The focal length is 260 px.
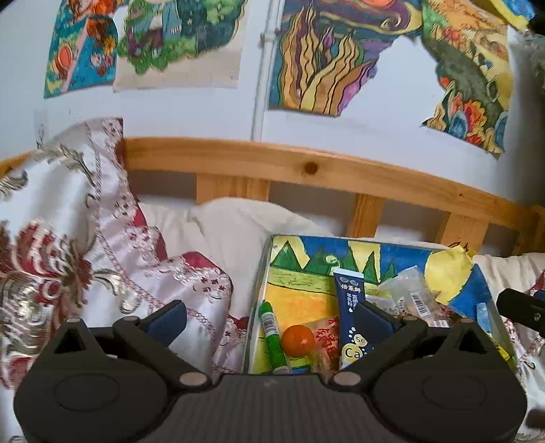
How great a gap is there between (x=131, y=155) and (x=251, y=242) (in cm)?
25.9

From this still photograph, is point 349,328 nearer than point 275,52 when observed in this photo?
Yes

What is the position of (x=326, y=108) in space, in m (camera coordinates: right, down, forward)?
(0.092, -0.195, 0.417)

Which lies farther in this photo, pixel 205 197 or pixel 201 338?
pixel 205 197

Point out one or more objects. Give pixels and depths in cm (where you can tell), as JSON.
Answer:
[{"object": "cream pillow", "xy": [233, 223], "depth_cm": 37.1}, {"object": "painted drawing", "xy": [304, 301], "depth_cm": 33.0}, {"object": "wooden headboard rail", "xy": [304, 167], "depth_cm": 39.0}, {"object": "green tube", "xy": [273, 339], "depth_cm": 25.4}, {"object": "clear-wrapped bar", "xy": [416, 301]}, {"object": "dark blue sachet pack", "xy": [349, 311]}]

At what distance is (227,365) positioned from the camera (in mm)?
252

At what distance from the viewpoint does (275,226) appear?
39.8 cm

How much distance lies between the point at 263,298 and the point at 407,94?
1.408ft

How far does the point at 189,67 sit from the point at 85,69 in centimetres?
25.7

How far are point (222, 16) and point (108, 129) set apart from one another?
0.276m

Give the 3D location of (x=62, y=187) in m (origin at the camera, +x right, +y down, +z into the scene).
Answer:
(-0.230, -0.042, 0.219)

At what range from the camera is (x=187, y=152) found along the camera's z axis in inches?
15.39

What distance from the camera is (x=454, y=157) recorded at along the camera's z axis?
1.402ft

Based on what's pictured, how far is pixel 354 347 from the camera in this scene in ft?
0.771

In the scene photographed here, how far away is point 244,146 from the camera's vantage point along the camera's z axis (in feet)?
1.258

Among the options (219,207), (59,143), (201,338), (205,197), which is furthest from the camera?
(205,197)

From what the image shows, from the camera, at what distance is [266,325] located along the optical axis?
0.274 metres

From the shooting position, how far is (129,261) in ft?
0.891
